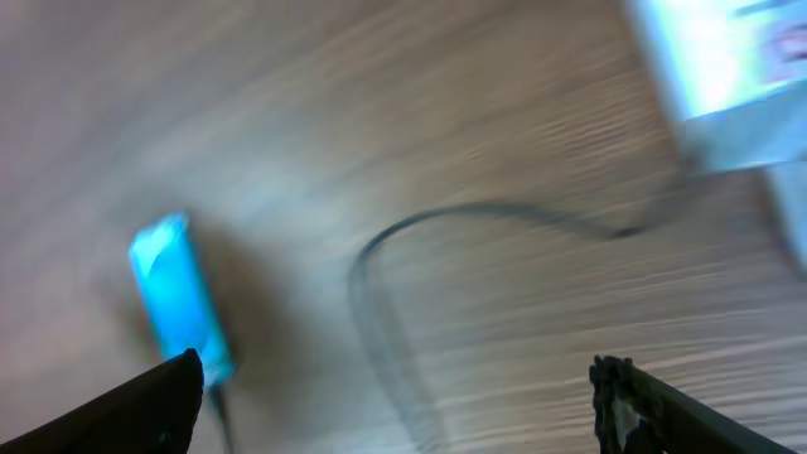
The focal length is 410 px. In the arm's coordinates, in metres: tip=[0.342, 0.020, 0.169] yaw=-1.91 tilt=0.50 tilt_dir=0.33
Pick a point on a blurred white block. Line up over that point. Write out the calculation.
Blurred white block: pixel (723, 62)
Spot straight below the gripper: (490, 268)
Gap right in the picture ~ 0.114 m
Gap up in the picture ~ 0.110 m
Picture right, in the arm's axes = (cos(yaw), sin(yaw)) = (cos(-1.91), sin(-1.91)) = (-0.333, -0.943)
Picture up, in the arm's axes = (-sin(yaw), cos(yaw)) = (0.943, -0.333)
Move = gap right * picture right + gap up * picture up = 0.114 * (-0.333, -0.943) + 0.110 * (0.943, -0.333) = (0.066, -0.144) m
Target = tip + move = (0.342, 0.020) + (0.066, -0.144) = (0.408, -0.124) m
Length of the move = sqrt(0.066**2 + (-0.144)**2) = 0.158 m
Lined up before moving (within 0.02 m)? 0.158 >= 0.02, so no
